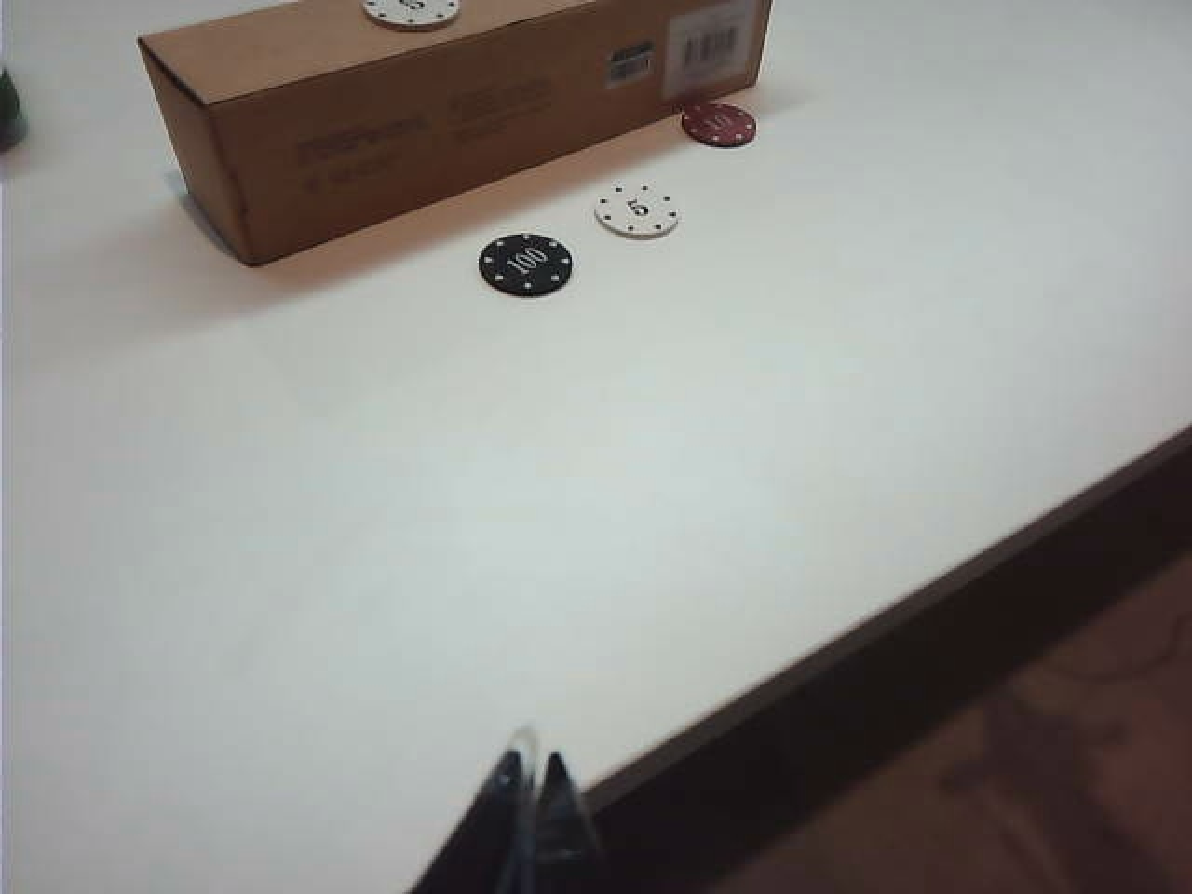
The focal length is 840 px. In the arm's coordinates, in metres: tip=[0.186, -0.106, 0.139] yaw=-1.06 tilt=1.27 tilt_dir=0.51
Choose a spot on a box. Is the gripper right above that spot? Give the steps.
Box: pixel (321, 121)
Where the gripper would land: below the picture
Gap right in the picture ≈ -0.103 m
Gap up in the picture ≈ 0.270 m
Picture right, in the arm's axes = (cos(yaw), sin(yaw)) = (cos(-1.06), sin(-1.06)) = (0.489, -0.872)
Picture up, in the arm's axes = (-sin(yaw), cos(yaw)) = (0.872, 0.489)
Move = gap right * picture right + gap up * picture up = -0.103 * (0.489, -0.872) + 0.270 * (0.872, 0.489) = (0.185, 0.222) m
Goal = tip + move = (0.186, -0.106) + (0.185, 0.222) = (0.371, 0.116) m
Distance to move = sqrt(0.185^2 + 0.222^2) = 0.289 m
Lined up (within 0.02 m)? 0.289 >= 0.02, so no
